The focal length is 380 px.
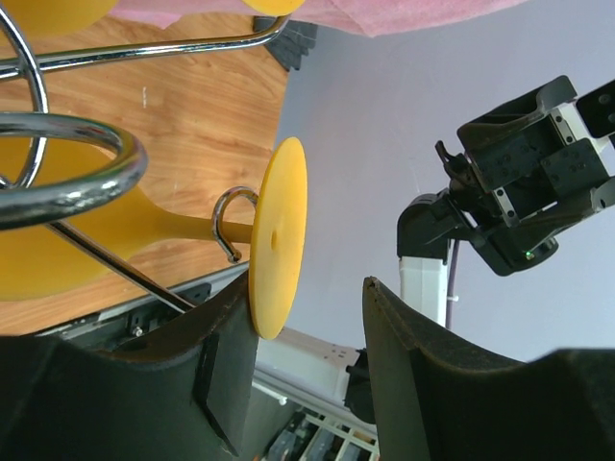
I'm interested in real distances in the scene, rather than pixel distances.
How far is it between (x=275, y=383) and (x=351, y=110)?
672 mm

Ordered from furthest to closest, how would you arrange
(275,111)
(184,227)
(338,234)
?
(338,234), (275,111), (184,227)

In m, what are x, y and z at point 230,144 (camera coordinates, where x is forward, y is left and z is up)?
(0.687, 0.153, 0.164)

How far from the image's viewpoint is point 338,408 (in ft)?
2.563

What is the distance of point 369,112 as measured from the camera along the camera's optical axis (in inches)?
31.78

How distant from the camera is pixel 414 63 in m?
0.765

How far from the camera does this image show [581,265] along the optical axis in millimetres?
692

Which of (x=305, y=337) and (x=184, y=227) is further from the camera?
(x=305, y=337)

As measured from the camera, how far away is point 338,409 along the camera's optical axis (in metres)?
0.781

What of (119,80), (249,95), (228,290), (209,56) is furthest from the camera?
(249,95)

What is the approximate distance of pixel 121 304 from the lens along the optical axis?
0.556 metres

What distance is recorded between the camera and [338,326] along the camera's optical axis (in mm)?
887

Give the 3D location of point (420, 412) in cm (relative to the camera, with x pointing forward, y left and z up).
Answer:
(6.7, -1.9, -3.2)

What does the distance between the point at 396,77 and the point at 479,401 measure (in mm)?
825

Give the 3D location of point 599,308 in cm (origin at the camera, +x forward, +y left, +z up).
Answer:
(68.8, -53.1, -13.9)

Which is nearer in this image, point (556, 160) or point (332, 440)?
point (556, 160)

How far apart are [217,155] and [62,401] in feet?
2.168

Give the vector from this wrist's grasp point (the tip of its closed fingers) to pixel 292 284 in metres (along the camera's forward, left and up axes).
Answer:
(0.010, 0.008, -0.003)

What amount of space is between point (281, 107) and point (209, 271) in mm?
385

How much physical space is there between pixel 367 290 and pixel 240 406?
0.185ft

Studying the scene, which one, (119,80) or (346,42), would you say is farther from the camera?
(346,42)

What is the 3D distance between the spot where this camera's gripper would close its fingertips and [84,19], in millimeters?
150

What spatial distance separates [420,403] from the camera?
2.65 inches

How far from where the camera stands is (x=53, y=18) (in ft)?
0.505

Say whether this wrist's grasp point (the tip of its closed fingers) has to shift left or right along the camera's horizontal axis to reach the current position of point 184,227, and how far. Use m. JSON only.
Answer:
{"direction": "left", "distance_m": 0.049}

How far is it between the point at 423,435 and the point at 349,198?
2.586 feet

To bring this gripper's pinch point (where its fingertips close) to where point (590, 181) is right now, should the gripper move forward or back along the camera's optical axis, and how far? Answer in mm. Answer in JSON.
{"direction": "forward", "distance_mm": 154}
